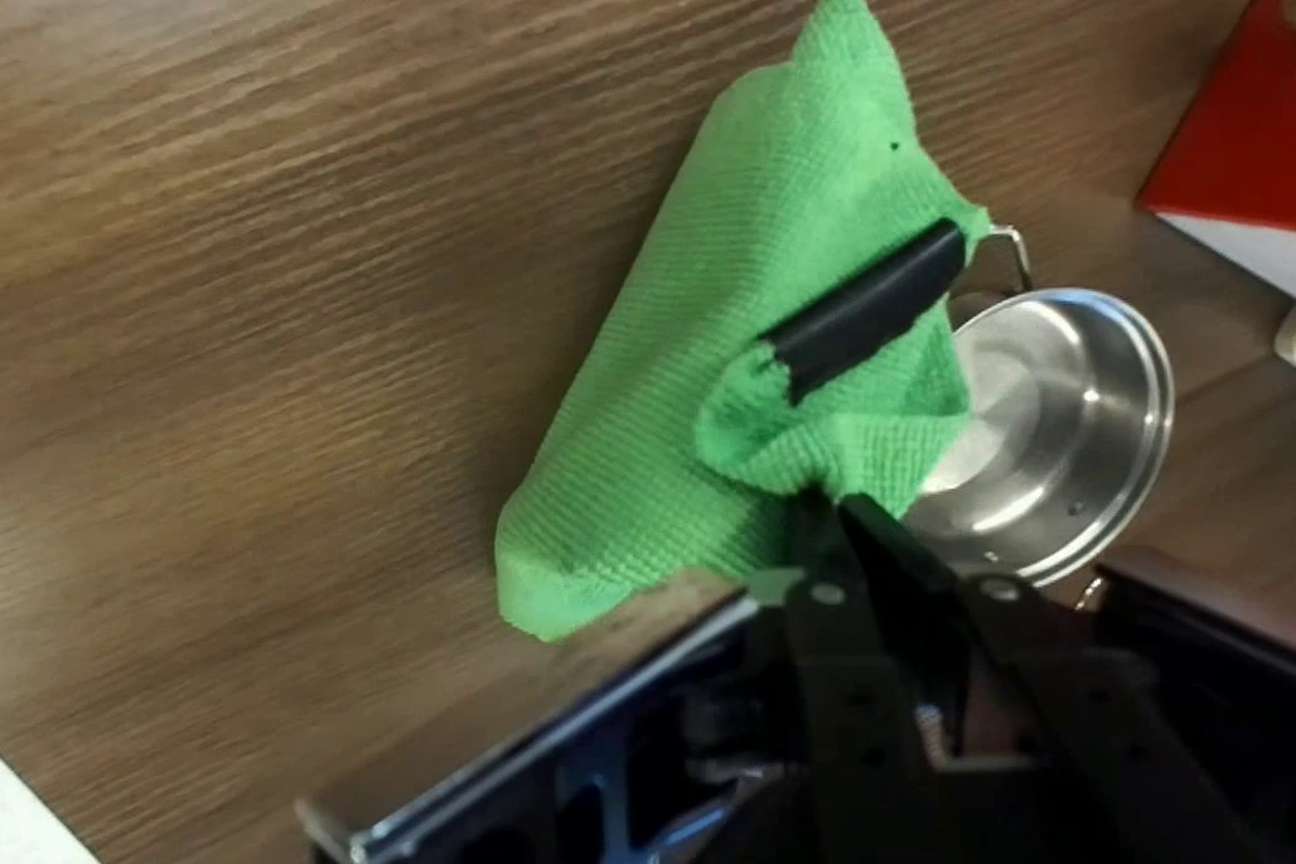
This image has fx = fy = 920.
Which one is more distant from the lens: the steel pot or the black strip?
The steel pot is farther.
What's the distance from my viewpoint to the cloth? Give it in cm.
Looks like 17.3 cm.
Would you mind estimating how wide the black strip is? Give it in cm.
1.4 cm
